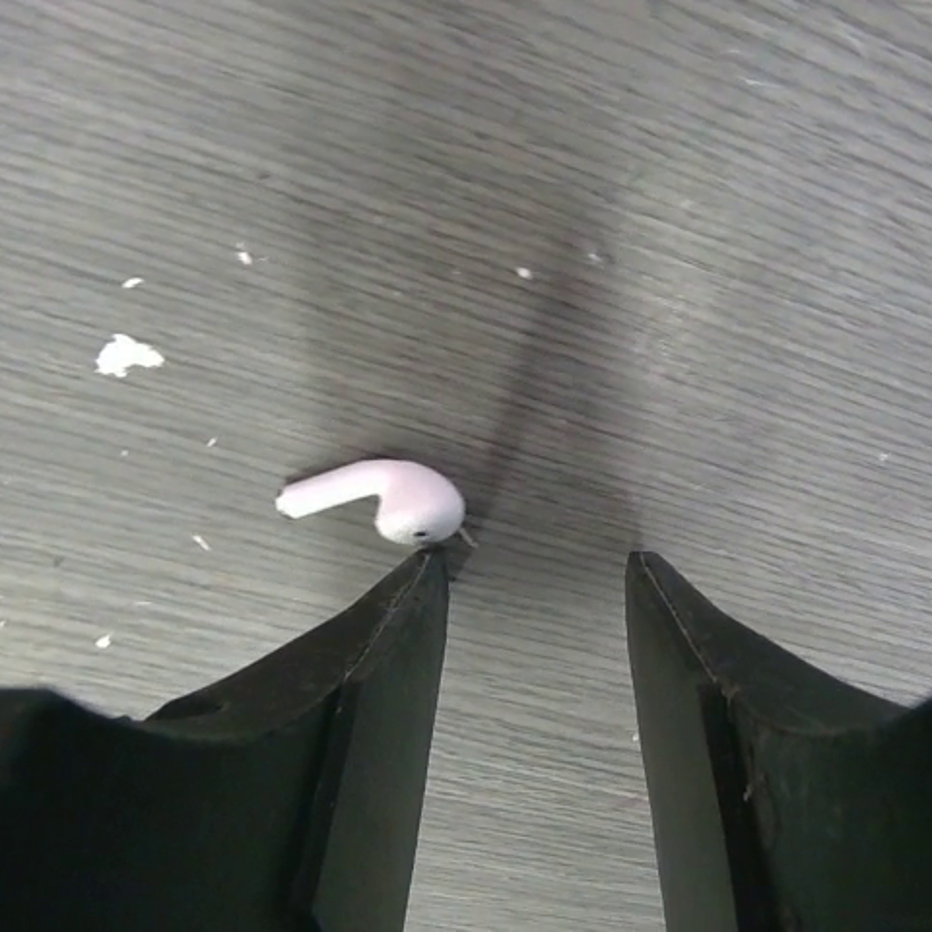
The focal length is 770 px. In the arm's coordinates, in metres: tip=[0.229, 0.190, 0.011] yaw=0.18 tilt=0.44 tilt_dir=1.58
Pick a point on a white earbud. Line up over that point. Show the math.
White earbud: at (412, 498)
Where the gripper would land: (534, 558)
Error right in the image ~ -0.022 m
Error up in the image ~ 0.016 m
Image right, in the arm's axes = (cos(yaw), sin(yaw)) = (cos(0.18), sin(0.18)) = (0.984, 0.179)
Image up, in the arm's axes = (-sin(yaw), cos(yaw)) = (-0.179, 0.984)
Move = error right * image right + error up * image up = -0.022 * (0.984, 0.179) + 0.016 * (-0.179, 0.984) = (-0.025, 0.012) m
Goal = tip + move = (0.229, 0.190) + (-0.025, 0.012) = (0.204, 0.202) m
Distance to move = sqrt((-0.025)**2 + 0.012**2) = 0.028 m
Lined up already (within 0.02 m)? 0.028 >= 0.02, so no
